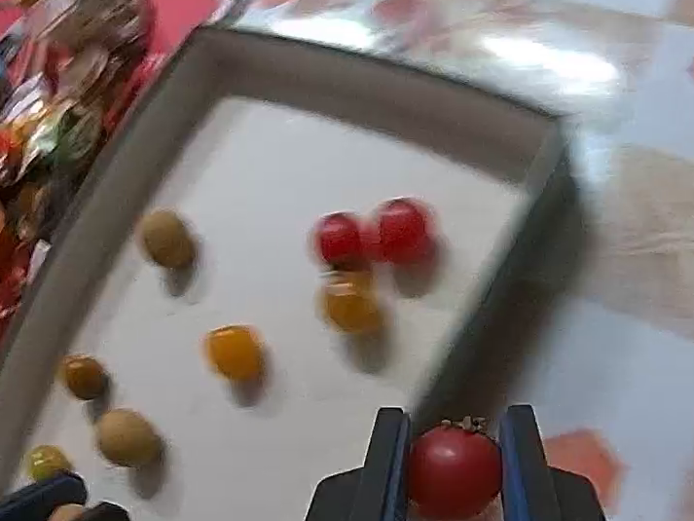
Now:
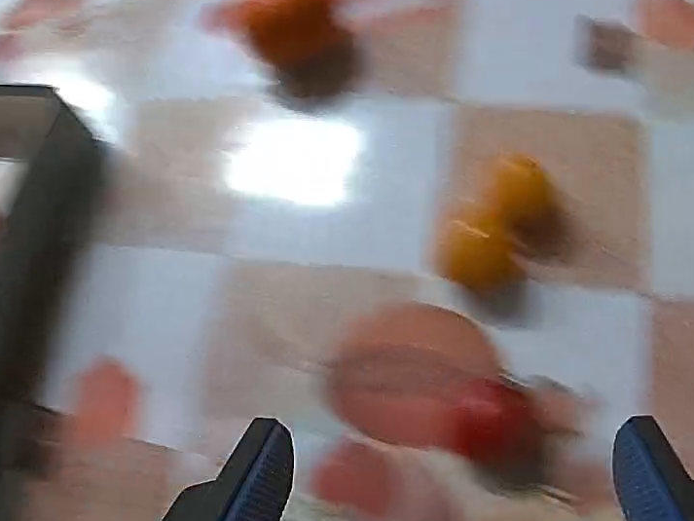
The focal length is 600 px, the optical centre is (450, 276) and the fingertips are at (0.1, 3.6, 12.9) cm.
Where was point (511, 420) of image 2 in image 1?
out of view
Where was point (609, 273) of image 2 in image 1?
out of view
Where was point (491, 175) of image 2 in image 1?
out of view
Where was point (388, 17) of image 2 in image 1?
out of view
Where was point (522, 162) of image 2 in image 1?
out of view
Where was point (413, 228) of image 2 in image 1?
out of view
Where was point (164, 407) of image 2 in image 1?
[642, 495]
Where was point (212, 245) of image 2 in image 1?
out of view
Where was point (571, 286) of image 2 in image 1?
out of view
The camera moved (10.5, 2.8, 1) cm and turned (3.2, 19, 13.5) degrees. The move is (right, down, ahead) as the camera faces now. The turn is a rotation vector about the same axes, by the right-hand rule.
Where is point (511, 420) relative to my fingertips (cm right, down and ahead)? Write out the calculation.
Match in image 1: out of view, so can't triangulate
Depth ≈ 14.4 cm
Right of the camera = (x − centre x) × depth ÷ focal length = (511 − 450) × 14.4 ÷ 600 = 1.5 cm
Down from the camera = (y − centre y) × depth ÷ focal length = (420 − 276) × 14.4 ÷ 600 = 3.5 cm
Offset = (right, down, depth) − fingertips = (1.5, 3.5, 14.4) − (0.1, 3.6, 12.9) = (1.4, -0.1, 1.5) cm
Would the fingertips close on that exact spot? maybe
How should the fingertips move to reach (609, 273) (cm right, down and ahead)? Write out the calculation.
Match in image 1: out of view, so can't triangulate
Depth ≈ 17.2 cm
Right of the camera = (x − centre x) × depth ÷ focal length = (609 − 450) × 17.2 ÷ 600 = 4.6 cm
Down from the camera = (y − centre y) × depth ÷ focal length = (273 − 276) × 17.2 ÷ 600 = -0.1 cm
Offset = (right, down, depth) − fingertips = (4.6, -0.1, 17.2) − (0.1, 3.6, 12.9) = (4.5, -3.7, 4.3) cm
Would the fingertips close on that exact spot? no
